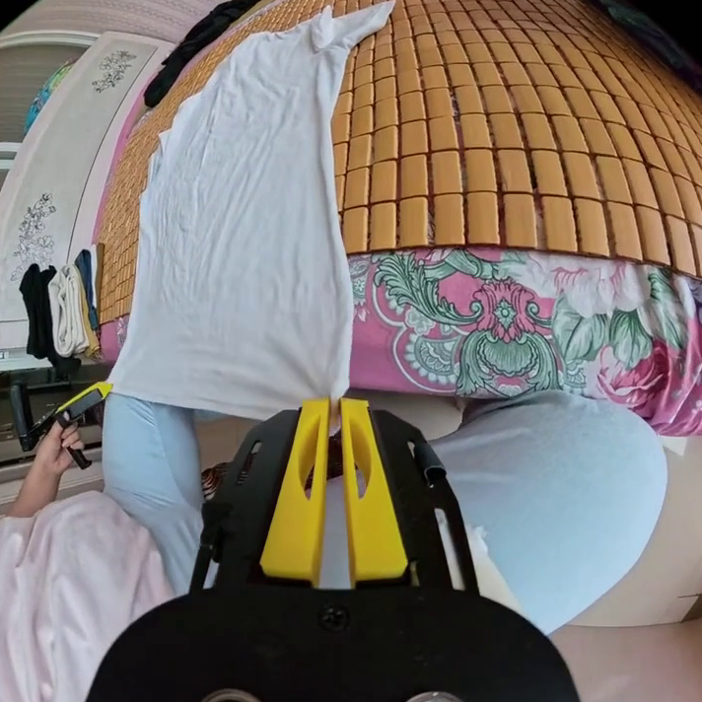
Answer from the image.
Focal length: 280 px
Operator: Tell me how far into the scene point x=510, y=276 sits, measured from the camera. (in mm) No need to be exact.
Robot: 146 millimetres
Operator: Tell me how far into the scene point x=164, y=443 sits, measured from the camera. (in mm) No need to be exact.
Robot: 328 millimetres
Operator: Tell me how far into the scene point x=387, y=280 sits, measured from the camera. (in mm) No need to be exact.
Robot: 182 millimetres
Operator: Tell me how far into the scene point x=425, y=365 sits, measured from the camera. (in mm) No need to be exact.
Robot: 180 millimetres
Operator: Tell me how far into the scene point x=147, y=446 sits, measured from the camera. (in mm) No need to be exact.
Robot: 316 millimetres
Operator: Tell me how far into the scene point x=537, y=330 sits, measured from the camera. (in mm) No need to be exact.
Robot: 140 millimetres
